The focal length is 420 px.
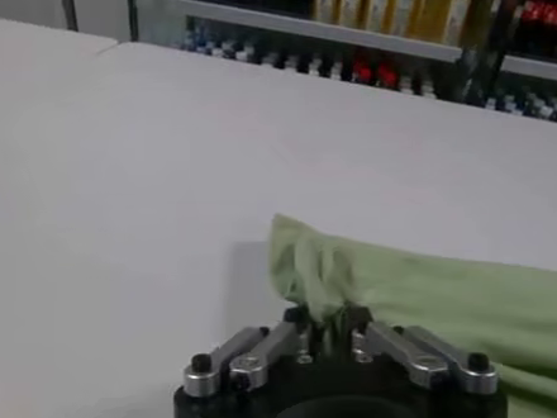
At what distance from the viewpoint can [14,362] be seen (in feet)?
0.670

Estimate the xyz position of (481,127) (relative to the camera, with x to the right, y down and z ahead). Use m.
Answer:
(0.250, -0.100, 0.502)

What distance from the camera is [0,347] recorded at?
0.688 ft

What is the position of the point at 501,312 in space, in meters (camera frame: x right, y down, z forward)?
(0.143, 0.066, 0.258)

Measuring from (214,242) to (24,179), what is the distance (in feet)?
0.512

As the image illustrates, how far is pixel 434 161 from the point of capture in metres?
0.418

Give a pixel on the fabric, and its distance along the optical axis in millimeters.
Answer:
[319, 274], 258 millimeters

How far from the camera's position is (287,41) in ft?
4.725

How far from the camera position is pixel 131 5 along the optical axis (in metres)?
1.179

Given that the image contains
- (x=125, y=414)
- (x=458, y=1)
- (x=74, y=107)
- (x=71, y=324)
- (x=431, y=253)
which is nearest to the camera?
(x=125, y=414)

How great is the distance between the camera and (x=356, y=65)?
4.322 ft

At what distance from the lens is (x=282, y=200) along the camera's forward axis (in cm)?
33.4

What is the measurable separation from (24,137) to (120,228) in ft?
0.498

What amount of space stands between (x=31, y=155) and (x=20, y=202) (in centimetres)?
6.3

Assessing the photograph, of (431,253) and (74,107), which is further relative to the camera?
(74,107)

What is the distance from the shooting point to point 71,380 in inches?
7.85

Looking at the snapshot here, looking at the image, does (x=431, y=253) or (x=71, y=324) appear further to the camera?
(x=431, y=253)

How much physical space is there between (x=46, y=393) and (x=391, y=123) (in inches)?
16.31
